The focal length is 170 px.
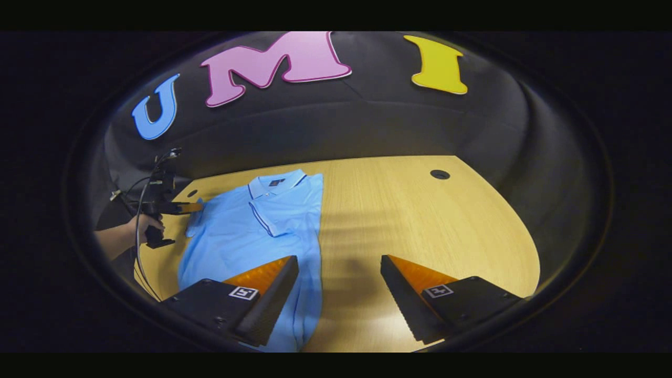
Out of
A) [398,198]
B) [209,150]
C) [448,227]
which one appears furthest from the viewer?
[209,150]

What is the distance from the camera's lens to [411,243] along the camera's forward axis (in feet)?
0.841

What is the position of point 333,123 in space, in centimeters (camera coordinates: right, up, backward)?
(-0.9, 21.5, -41.7)

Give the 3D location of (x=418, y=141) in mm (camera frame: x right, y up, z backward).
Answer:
(259, 187, -467)

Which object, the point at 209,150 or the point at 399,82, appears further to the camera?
the point at 209,150

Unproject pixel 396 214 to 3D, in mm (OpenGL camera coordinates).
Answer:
(118, -48, -318)

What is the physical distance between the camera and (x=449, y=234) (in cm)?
25.5

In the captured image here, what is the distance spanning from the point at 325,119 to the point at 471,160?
0.585m

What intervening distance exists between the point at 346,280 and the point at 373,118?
429mm

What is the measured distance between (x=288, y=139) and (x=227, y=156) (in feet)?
0.791

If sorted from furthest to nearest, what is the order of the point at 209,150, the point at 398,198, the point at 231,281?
the point at 209,150, the point at 398,198, the point at 231,281

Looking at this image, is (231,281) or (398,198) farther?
(398,198)

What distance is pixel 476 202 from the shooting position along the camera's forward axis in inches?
11.92

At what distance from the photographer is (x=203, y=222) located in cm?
34.0

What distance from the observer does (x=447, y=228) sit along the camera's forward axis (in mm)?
267

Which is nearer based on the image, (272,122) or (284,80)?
(284,80)

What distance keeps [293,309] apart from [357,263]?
0.129m

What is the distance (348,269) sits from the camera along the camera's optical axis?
0.234 meters

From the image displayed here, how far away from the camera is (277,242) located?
28.8 centimetres

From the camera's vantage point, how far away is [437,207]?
1.039 feet

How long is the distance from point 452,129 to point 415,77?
0.774 ft

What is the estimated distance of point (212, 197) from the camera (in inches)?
17.53

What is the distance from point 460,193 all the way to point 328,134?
0.402 m
